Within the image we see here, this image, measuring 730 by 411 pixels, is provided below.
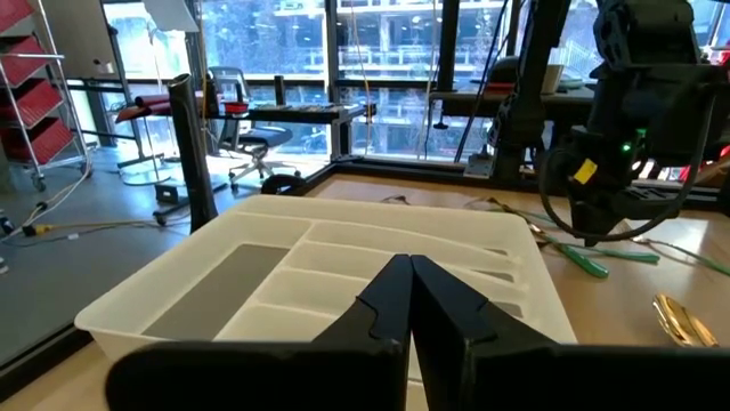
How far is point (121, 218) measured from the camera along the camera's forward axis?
317.3 centimetres

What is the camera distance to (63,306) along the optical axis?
199.9 centimetres

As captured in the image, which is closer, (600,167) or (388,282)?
(388,282)

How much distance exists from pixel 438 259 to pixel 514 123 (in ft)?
1.111

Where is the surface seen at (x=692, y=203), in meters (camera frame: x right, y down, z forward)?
(0.557, -0.010, 0.627)

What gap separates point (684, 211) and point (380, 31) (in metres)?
2.936

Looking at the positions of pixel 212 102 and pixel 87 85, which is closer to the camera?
pixel 212 102

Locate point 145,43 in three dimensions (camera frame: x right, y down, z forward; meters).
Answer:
(-2.375, -1.762, 3.890)

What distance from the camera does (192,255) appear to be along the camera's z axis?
414 millimetres

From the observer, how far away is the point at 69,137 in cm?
416.6

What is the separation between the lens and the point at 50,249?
2.637 metres

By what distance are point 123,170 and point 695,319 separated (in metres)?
5.157

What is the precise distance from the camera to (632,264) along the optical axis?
18.05 inches

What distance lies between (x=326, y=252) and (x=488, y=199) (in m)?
0.358

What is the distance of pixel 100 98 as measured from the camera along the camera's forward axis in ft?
14.128

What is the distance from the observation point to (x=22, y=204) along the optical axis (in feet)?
11.133

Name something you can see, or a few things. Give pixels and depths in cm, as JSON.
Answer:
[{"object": "slotted tray", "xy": [285, 274], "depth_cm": 37.3}]

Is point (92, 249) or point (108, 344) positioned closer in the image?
point (108, 344)
